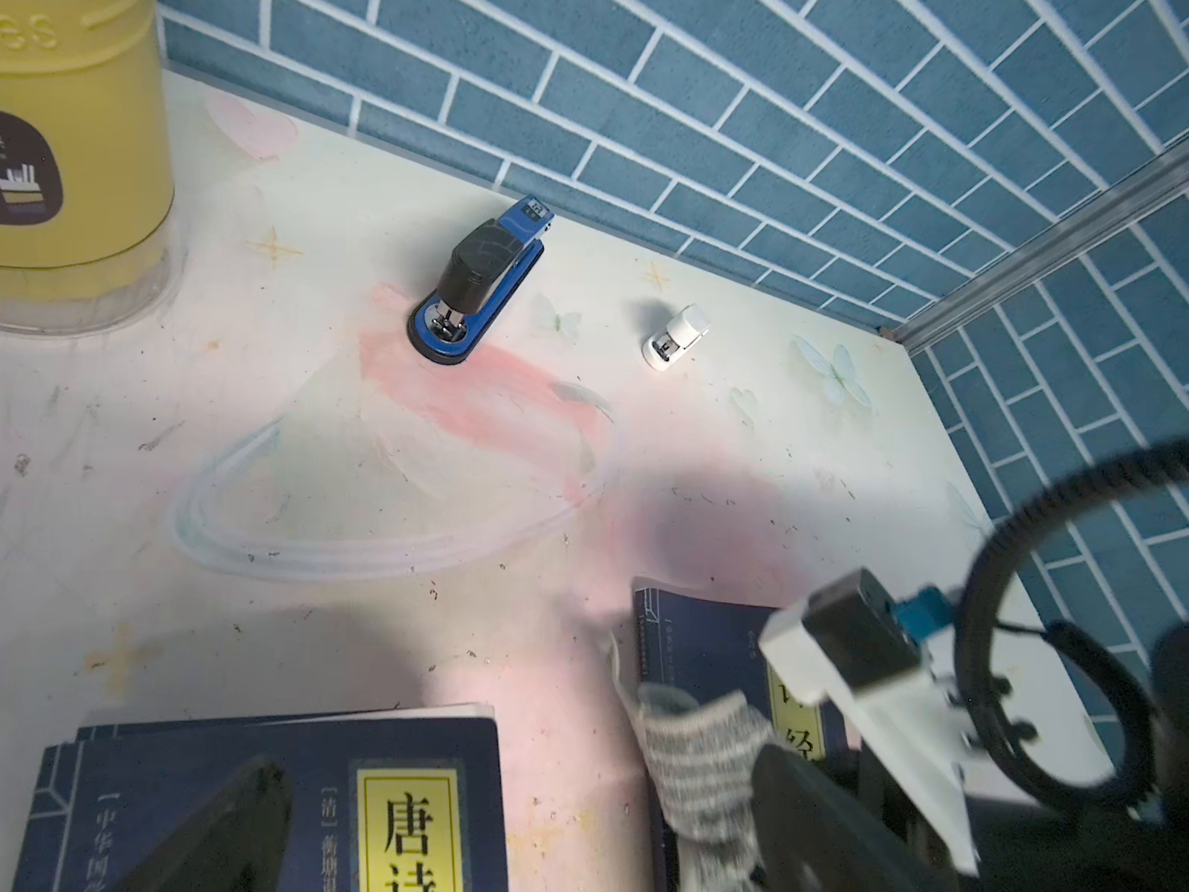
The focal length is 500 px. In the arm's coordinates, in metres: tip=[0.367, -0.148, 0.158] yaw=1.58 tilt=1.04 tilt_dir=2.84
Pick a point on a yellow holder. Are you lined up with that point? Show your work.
Yellow holder: at (1, 140)
Spot straight below the gripper: (415, 763)
Offset right in the picture ≈ -0.148 m
Offset up in the picture ≈ 0.153 m
Picture right, in the arm's axes = (cos(yaw), sin(yaw)) = (cos(1.58), sin(1.58)) = (-0.009, 1.000)
Picture up, in the arm's axes = (-sin(yaw), cos(yaw)) = (-1.000, -0.009)
Move = offset right × picture right + offset up × picture up = -0.148 × (-0.009, 1.000) + 0.153 × (-1.000, -0.009) = (-0.152, -0.149) m
Goal = tip + move = (0.367, -0.148) + (-0.152, -0.149) = (0.215, -0.297) m
Distance to move = √((-0.152)² + (-0.149)²) = 0.213 m
Lined up (within 0.02 m)? 0.213 ≥ 0.02, so no
